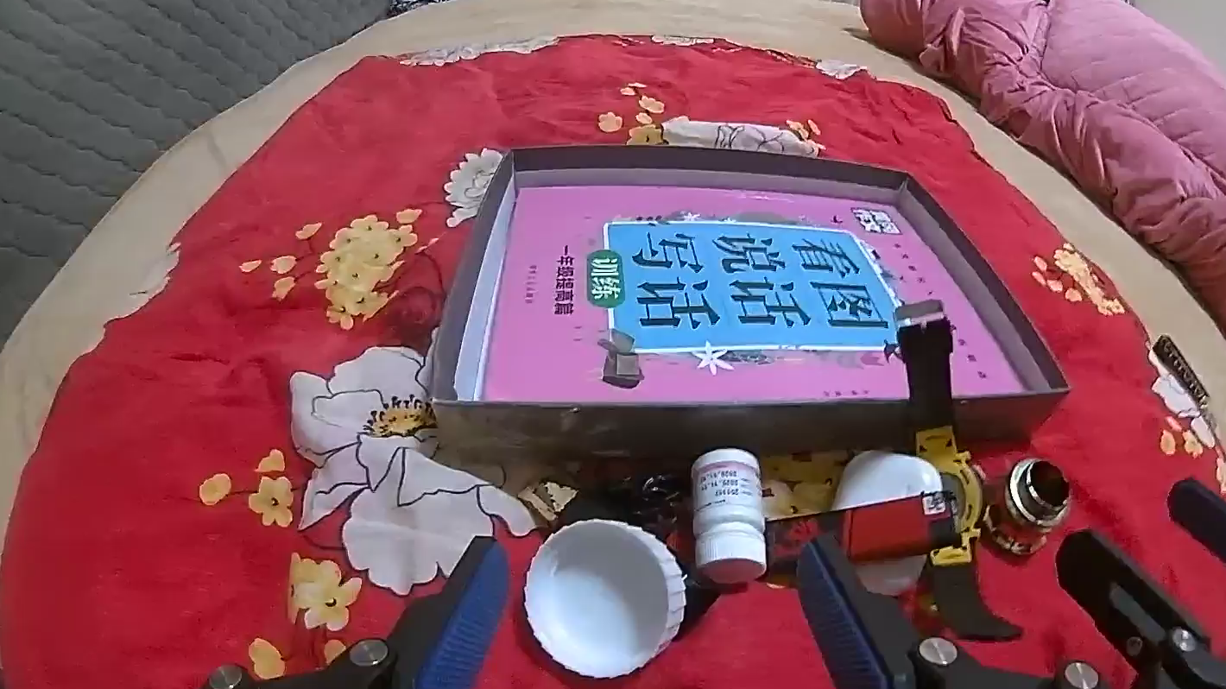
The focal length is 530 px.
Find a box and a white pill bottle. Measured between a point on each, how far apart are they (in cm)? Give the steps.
Box: at (679, 304), depth ~ 27.2 cm
White pill bottle: at (728, 498), depth ~ 18.9 cm
Difference in the image plane ~ 8.8 cm
Depth difference = 27.2 - 18.9 = 8.3 cm
Total distance = sqrt(difference in the image plane**2 + depth difference**2) = sqrt(8.8**2 + 8.3**2) = 12.1 cm
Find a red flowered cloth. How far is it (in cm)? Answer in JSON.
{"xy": [219, 483], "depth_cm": 17.9}
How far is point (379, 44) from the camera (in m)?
0.65
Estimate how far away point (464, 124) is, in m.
0.41
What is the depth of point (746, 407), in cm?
19.6
